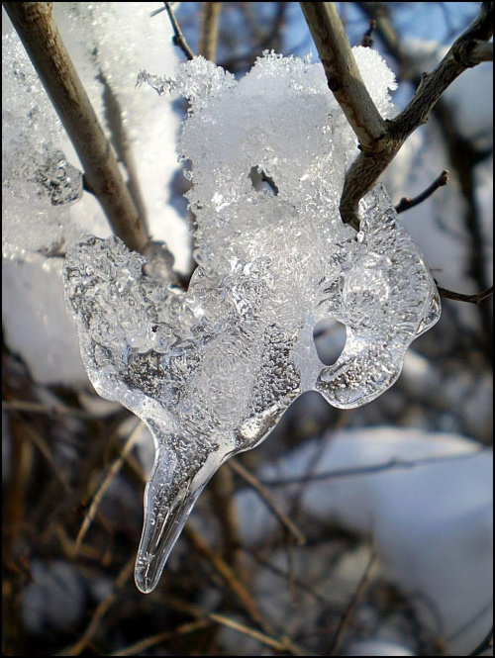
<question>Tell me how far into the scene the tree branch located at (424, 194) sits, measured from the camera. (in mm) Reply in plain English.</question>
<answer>The tree branch located at (424, 194) is at a depth of 206 mm.</answer>
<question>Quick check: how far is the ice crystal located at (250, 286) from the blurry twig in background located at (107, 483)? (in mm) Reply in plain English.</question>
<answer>The direct distance between the ice crystal located at (250, 286) and the blurry twig in background located at (107, 483) works out to 102 mm.</answer>
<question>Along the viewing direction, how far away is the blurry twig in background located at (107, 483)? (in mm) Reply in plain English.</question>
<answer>The distance between the camera and the blurry twig in background located at (107, 483) comes out to 253 mm.</answer>
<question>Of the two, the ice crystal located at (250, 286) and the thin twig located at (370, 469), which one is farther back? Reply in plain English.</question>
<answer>Checking the ice crystal located at (250, 286) against the thin twig located at (370, 469), the farther from the camera turns out to be the thin twig.</answer>
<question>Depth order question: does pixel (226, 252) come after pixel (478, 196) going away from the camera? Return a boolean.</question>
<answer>false</answer>
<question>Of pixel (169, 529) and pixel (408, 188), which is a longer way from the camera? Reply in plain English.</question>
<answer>Of pixel (169, 529) and pixel (408, 188), the one farther from the camera is pixel (408, 188).</answer>
